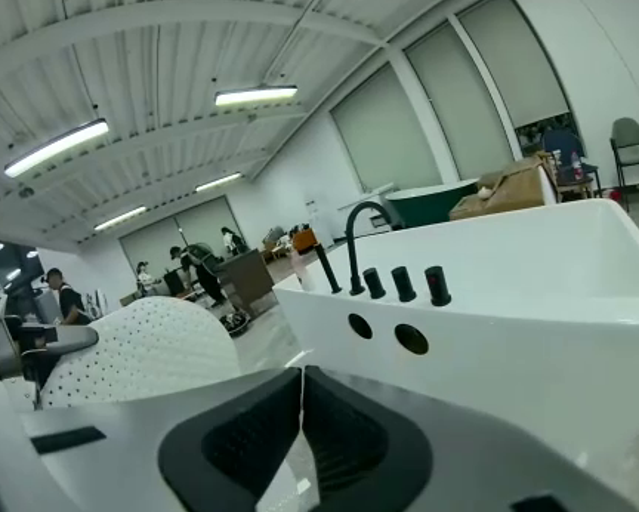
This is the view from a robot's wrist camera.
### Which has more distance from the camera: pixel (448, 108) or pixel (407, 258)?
pixel (448, 108)

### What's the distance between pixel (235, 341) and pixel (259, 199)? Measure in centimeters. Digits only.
556

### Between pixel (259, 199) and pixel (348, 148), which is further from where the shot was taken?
pixel (259, 199)

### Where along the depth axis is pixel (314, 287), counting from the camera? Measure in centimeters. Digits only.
96

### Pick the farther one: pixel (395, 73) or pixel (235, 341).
pixel (395, 73)

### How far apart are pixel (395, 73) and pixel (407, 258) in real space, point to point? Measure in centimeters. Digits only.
343

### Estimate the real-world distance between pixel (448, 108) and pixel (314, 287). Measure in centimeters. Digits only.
320

